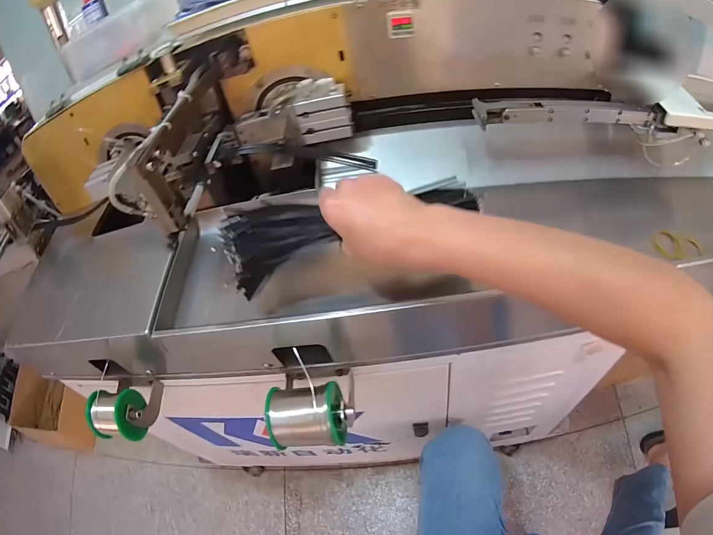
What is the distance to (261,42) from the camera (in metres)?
0.410

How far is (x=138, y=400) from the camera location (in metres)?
0.432

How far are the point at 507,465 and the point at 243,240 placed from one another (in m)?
1.019

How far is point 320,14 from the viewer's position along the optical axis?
1.263 feet

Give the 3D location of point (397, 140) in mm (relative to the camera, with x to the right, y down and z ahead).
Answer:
(52, -171, 487)

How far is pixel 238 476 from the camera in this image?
105.3 centimetres

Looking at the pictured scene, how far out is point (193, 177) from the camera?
1.457ft

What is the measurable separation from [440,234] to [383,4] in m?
0.314

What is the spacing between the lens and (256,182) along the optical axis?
575 mm

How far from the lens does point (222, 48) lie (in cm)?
44.0

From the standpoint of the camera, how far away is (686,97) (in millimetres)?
309

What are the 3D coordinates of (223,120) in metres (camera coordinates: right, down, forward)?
(-0.194, -0.210, 0.489)

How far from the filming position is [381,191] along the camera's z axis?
29.7 centimetres

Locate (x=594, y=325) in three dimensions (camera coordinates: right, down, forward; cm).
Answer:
(15.3, 3.7, 20.7)
